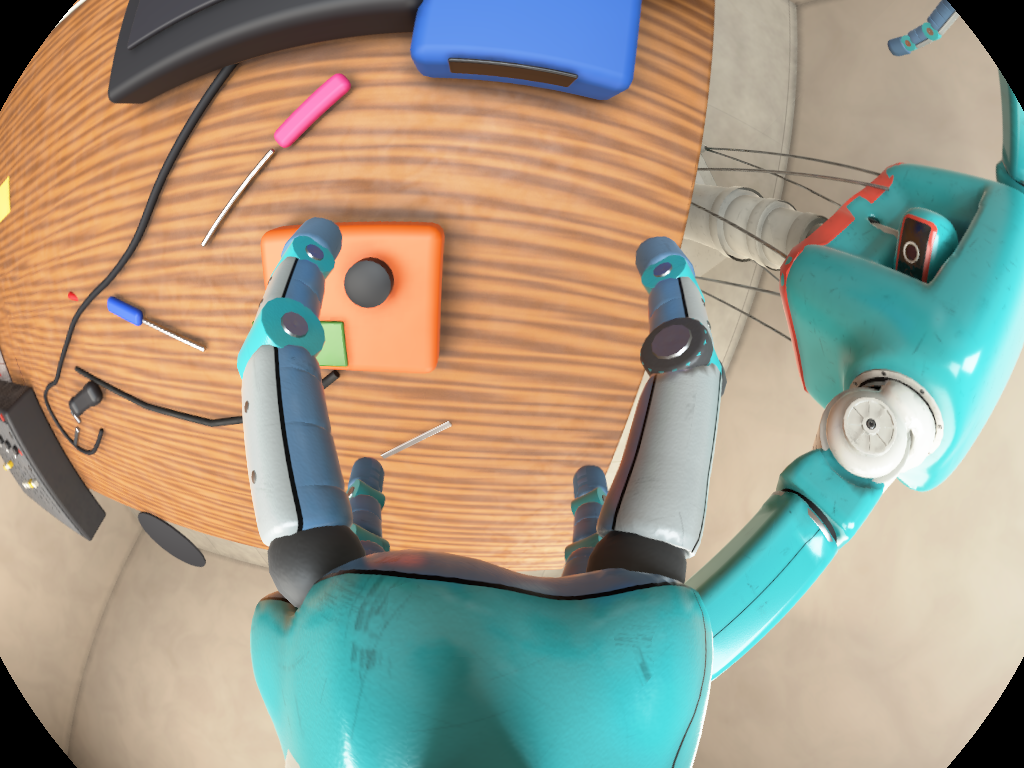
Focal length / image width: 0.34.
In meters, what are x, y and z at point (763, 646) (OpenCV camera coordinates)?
(1.057, 1.104, 0.898)

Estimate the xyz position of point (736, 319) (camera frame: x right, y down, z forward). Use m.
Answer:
(0.997, -0.287, 1.316)

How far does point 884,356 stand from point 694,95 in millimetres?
373

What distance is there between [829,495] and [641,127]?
42.8 centimetres

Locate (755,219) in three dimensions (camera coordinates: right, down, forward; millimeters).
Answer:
(455, -308, 493)

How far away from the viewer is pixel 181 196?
27.8 centimetres

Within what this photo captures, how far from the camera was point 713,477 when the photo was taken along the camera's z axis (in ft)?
4.905

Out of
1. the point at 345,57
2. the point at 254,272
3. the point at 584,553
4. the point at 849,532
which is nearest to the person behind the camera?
the point at 584,553

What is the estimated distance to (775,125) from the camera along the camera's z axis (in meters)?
0.843

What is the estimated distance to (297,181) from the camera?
1.031 feet

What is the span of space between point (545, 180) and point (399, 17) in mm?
251

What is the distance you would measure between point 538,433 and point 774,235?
22.00 inches

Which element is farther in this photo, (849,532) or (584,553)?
(849,532)

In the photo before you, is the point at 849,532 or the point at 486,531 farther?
the point at 486,531

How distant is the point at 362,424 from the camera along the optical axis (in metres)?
0.511

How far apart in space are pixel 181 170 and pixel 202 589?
3201 millimetres

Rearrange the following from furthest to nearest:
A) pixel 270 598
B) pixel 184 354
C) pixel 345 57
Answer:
pixel 184 354 > pixel 345 57 > pixel 270 598

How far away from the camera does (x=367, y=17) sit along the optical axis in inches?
7.08

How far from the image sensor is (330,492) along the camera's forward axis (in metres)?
0.045

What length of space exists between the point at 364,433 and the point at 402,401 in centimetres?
9.5

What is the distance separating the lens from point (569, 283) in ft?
1.399

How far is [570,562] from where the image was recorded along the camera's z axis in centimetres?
10.5

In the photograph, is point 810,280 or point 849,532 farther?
point 810,280
